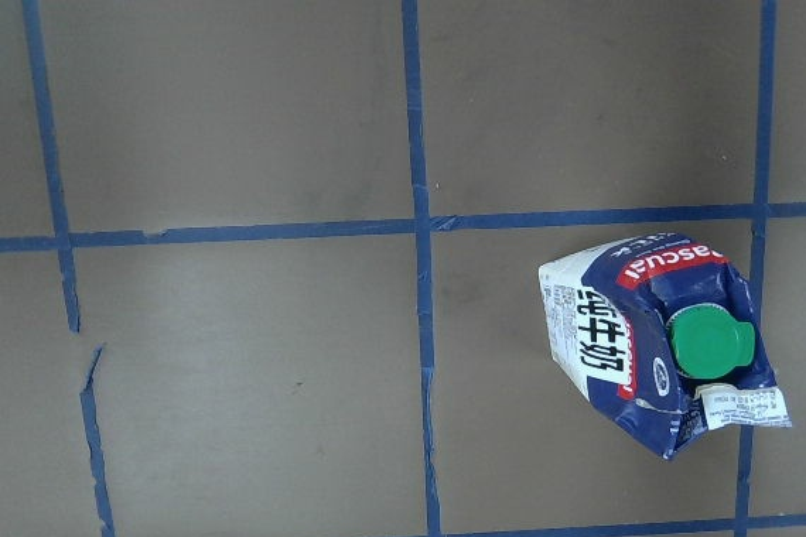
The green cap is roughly 3.5 centimeters across.
